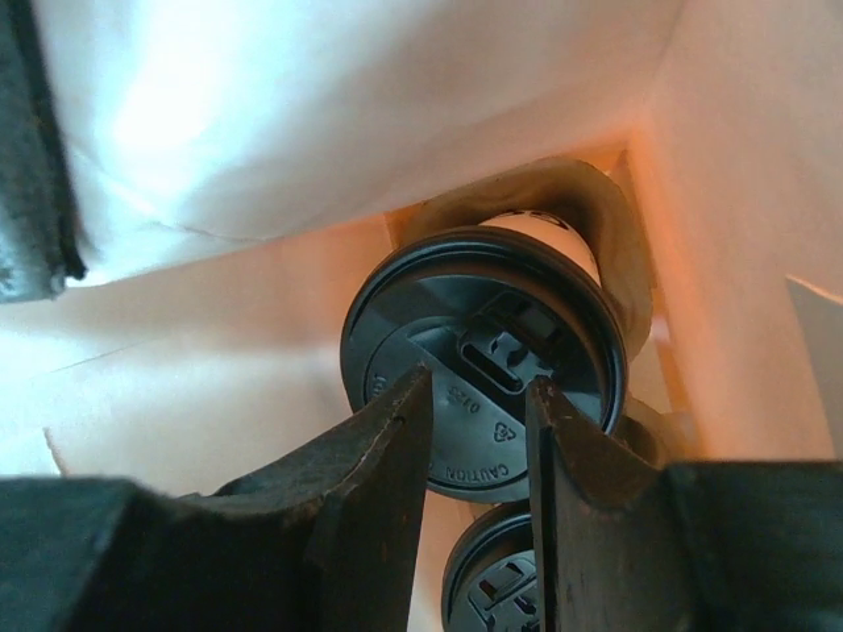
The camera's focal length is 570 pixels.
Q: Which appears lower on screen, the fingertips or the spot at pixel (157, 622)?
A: In the camera image, the spot at pixel (157, 622) appears lower than the fingertips.
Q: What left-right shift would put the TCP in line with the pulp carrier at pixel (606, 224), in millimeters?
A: Something like 36 mm to the right.
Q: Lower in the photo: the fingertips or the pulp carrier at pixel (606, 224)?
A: The fingertips are lower in the photo.
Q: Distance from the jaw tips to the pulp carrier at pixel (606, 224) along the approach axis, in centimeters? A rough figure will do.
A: It's 4 cm.
